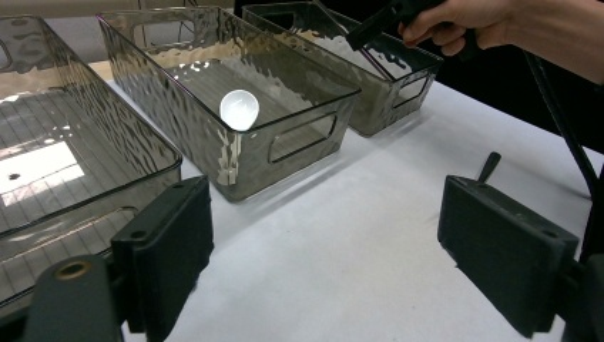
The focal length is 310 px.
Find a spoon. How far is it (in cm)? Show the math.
Position in the image: (241, 109)
Edge pixels: (220, 110), (258, 110)
Size in pixels = 258 − 220 = 38 px
Real size ≈ 4.2 cm
Distance = focal length × real size ÷ size in pixels = 310 × 4.2 ÷ 38 = 34.3 cm
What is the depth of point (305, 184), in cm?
30.2
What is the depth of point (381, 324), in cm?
21.1
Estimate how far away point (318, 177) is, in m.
0.31
